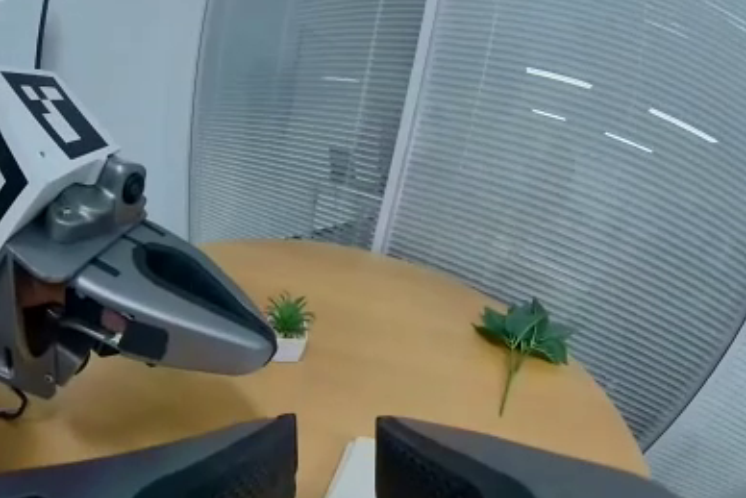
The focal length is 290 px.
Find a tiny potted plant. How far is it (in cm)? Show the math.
Location: (287, 312)
Endpoints: (290, 297), (290, 360)
Size in the image = 360 - 297 = 63 px
Real size ≈ 8.6 cm
Distance from the camera = focal length × real size / size in the image = 290 × 8.6 / 63 = 39.6 cm
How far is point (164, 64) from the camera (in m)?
1.153
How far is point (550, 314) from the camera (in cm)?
70.1
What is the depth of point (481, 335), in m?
0.549
